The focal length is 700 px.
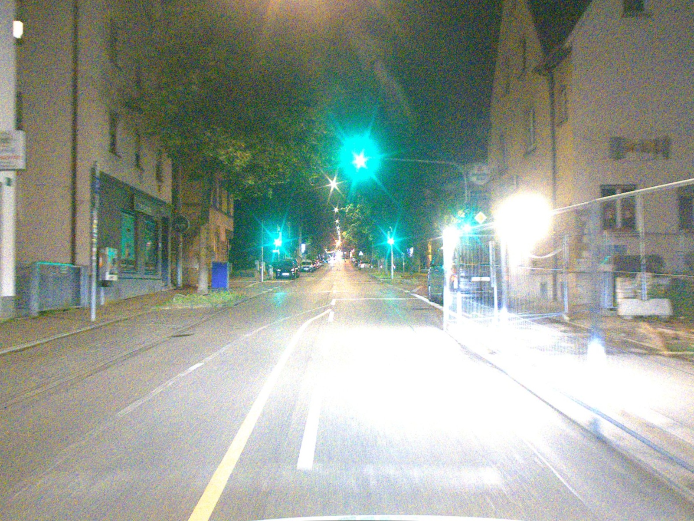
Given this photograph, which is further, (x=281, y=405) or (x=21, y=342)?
(x=21, y=342)

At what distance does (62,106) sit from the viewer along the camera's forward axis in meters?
22.5

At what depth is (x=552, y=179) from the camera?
23076 mm

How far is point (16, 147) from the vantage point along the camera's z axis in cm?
1547

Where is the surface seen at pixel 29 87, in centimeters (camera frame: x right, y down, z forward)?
(-1014, -525, 2252)

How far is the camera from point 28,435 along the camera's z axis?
661 cm

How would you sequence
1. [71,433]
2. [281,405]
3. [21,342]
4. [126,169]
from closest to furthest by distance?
[71,433]
[281,405]
[21,342]
[126,169]

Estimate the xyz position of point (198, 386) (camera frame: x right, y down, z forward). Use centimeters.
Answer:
(-186, 150, 878)

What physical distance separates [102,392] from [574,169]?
16281 mm

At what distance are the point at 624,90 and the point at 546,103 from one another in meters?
3.15

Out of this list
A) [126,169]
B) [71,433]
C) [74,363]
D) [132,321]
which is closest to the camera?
[71,433]

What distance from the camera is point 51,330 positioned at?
15.4 metres

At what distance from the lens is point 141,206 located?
2736 centimetres

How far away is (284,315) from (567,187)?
944 cm

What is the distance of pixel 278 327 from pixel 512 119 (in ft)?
52.6

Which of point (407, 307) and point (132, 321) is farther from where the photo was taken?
point (407, 307)

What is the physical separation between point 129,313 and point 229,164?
5686 mm

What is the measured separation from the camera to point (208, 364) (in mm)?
10681

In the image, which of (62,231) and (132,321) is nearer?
(132,321)

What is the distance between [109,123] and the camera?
24.1 meters

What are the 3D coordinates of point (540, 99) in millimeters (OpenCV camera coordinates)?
(6764, -5364, 24336)

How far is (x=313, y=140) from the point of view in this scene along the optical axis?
991 inches

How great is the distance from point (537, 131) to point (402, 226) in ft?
114
